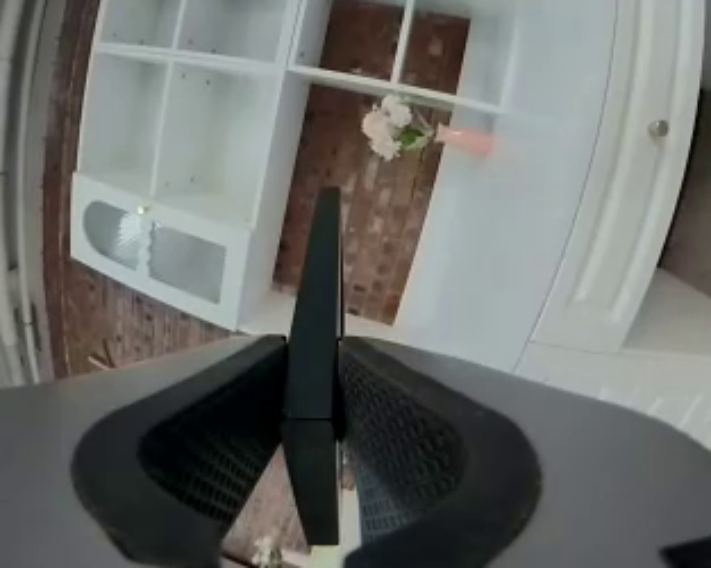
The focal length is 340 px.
> Which one's further back, the point at (325, 450) or the point at (85, 182)?
My answer is the point at (85, 182).
> Which one's further back, the point at (48, 346) or the point at (519, 357)?
My answer is the point at (48, 346).
> Which one's further back, the point at (32, 353) or the point at (205, 107)?
My answer is the point at (32, 353).
> Find the depth of the point at (132, 21).
Looks like 745 mm.
> Tell me the distance between the point at (32, 353) and the point at (325, 450).
Best guess: 2293 mm.
